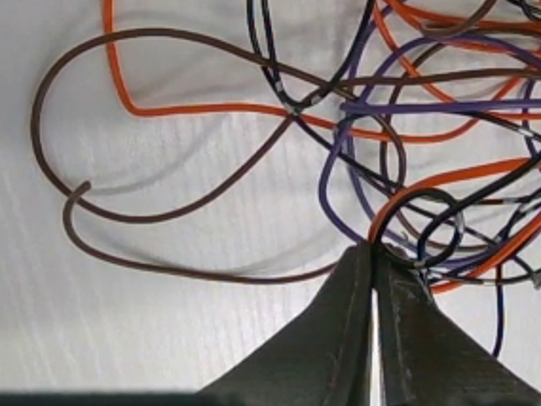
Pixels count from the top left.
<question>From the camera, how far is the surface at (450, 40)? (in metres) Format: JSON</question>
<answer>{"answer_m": 0.187}</answer>
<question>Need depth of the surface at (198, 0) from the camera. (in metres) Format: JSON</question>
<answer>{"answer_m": 0.177}</answer>
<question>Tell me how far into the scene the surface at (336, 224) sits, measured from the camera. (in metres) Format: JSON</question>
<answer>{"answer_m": 0.210}</answer>
